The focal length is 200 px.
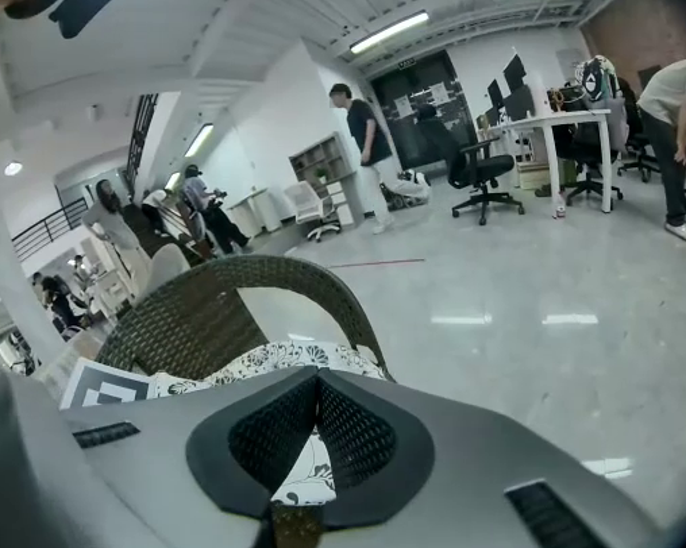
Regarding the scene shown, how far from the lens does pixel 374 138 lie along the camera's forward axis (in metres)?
1.73

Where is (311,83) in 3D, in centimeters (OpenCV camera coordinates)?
(-36.4, -258.0, 208.9)

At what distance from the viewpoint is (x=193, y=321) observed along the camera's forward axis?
0.38 metres

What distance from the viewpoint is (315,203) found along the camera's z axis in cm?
248.1

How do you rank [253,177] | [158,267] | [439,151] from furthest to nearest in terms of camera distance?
[253,177]
[439,151]
[158,267]

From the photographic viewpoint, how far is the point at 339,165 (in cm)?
254.0

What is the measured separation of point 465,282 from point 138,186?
21.820 ft

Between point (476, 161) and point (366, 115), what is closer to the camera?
point (476, 161)

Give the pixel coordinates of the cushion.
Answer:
[281,359]

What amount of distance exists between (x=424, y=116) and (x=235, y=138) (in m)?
3.29

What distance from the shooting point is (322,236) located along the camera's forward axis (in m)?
2.81

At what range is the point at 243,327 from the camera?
43.9cm

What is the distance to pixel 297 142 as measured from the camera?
103.07 inches

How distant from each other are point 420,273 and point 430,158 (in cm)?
406.0

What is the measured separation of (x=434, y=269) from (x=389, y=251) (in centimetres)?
51.3

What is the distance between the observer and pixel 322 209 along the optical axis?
2.46 metres

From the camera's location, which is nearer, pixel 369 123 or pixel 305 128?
pixel 369 123

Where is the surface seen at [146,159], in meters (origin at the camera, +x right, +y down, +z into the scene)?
(-3.850, -2.262, 2.608)
